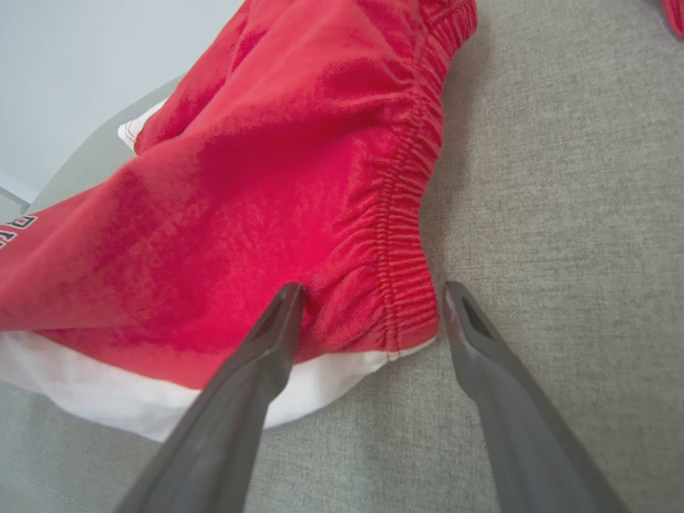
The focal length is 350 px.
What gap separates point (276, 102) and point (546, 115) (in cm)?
9.3

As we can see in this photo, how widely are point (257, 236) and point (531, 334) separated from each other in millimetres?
98

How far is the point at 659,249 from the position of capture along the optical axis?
3.21 inches

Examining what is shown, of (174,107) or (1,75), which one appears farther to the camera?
(1,75)

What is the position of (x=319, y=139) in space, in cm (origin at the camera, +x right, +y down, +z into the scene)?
(-0.7, -4.0, 12.4)

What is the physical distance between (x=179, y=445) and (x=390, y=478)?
6.3 centimetres

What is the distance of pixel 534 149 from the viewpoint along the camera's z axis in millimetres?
116

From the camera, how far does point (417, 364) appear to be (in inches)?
4.21

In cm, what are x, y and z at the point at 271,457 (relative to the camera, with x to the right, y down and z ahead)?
(-2.5, 7.1, 12.2)

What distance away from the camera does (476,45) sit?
162 millimetres

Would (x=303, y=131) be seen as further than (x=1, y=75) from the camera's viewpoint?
No

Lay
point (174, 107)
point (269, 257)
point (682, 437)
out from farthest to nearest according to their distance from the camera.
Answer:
point (174, 107) > point (269, 257) > point (682, 437)

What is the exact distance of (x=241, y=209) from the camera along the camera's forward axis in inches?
5.26

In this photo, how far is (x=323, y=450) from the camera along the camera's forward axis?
0.367 feet

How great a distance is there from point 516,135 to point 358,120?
0.189 feet

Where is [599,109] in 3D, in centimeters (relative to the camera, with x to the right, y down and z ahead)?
(8.6, -5.0, 11.0)

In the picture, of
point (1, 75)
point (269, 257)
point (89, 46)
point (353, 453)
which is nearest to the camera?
point (353, 453)

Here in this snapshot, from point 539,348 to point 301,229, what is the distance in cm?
8.6

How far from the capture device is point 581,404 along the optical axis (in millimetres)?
77

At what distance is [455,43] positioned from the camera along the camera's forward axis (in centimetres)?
14.6

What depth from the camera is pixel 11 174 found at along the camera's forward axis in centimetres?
100.3

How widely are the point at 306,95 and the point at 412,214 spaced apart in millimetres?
51
